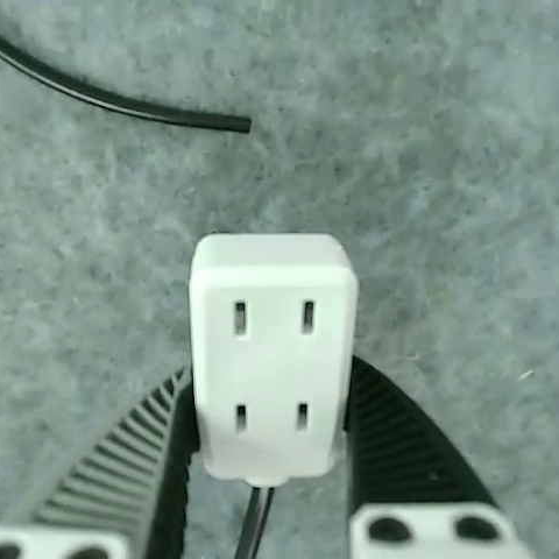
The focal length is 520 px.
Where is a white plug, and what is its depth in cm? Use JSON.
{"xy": [271, 296], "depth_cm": 9.4}
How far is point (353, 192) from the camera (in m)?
0.138
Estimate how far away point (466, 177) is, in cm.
14.2
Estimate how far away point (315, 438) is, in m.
0.109
